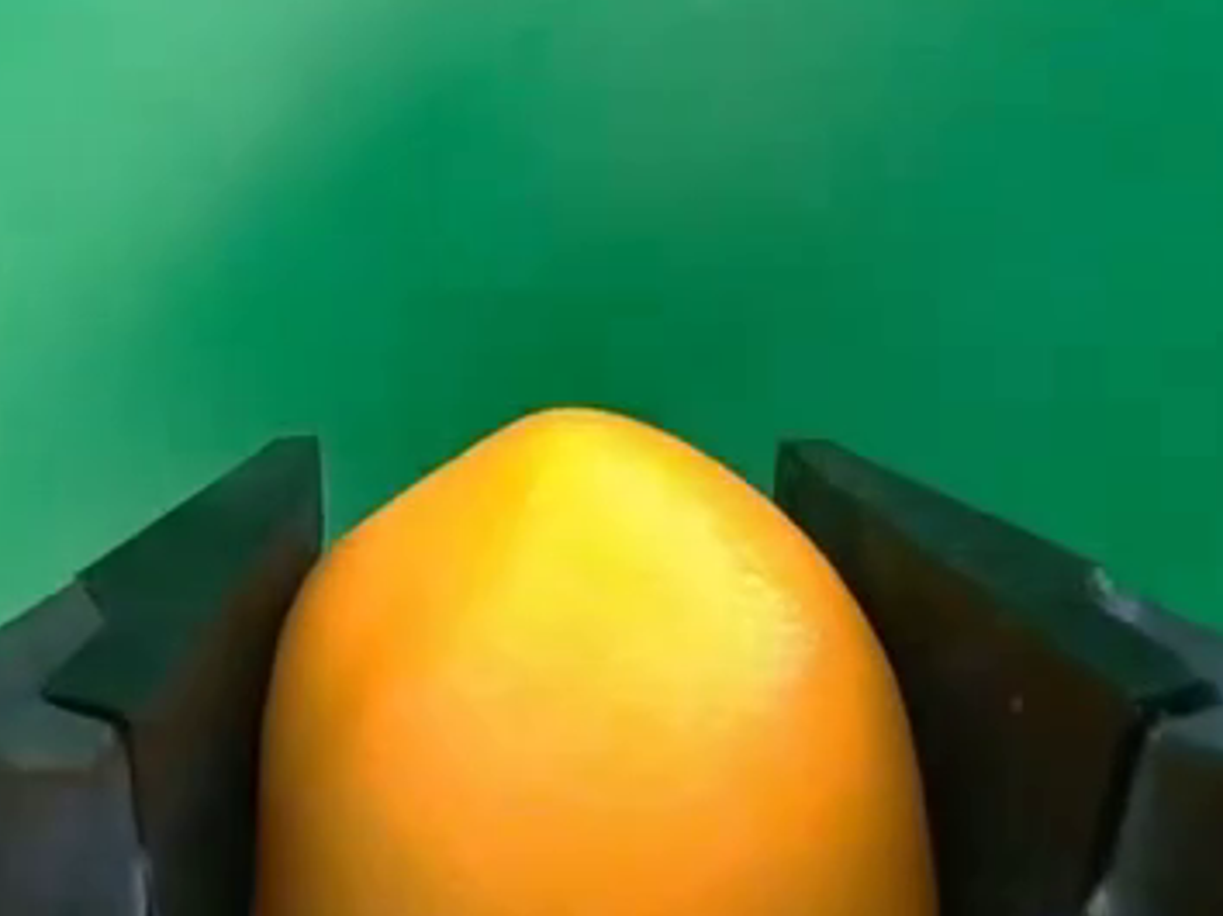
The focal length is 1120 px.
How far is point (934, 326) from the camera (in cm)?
15.4
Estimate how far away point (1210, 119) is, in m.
0.150
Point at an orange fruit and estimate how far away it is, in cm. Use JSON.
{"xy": [592, 734], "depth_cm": 6.8}
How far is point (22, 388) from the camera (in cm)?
15.2
